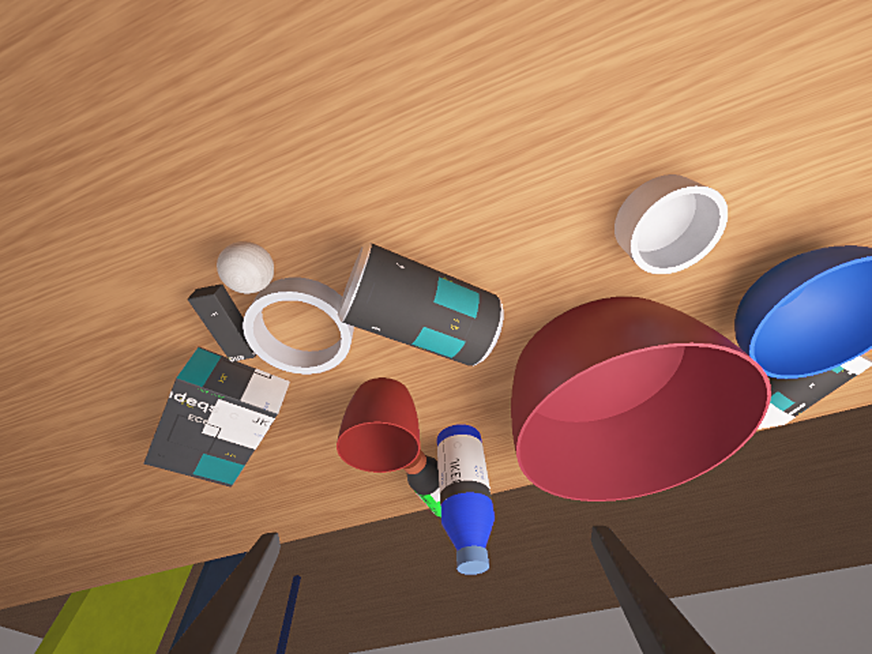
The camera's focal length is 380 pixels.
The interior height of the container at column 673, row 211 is 30 millimeters.
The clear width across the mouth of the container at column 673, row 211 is 59 millimeters.
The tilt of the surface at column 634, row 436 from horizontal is 75°.
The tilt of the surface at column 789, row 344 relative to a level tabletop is 57°.
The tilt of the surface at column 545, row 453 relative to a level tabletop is 79°.
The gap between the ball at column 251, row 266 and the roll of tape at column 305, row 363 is 6 millimeters.
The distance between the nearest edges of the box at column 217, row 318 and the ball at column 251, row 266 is 22 millimeters.
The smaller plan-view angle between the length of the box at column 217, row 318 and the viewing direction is 7°.
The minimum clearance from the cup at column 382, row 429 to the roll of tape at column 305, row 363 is 42 millimeters.
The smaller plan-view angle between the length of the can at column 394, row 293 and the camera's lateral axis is 26°.
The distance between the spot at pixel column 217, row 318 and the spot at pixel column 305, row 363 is 85 millimeters.
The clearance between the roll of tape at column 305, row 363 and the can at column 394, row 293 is 8 millimeters.
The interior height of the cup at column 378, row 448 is 65 millimeters.
